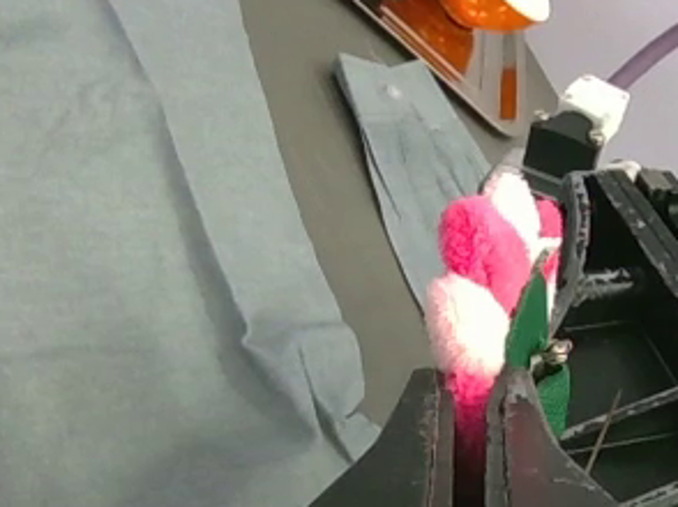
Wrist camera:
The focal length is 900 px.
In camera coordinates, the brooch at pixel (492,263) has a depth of 13.7 cm.
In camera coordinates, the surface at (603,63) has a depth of 83.8 cm.
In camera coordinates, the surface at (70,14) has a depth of 45.1 cm.
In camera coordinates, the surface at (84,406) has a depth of 34.7 cm.
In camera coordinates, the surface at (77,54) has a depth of 44.1 cm.
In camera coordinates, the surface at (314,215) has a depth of 50.2 cm.
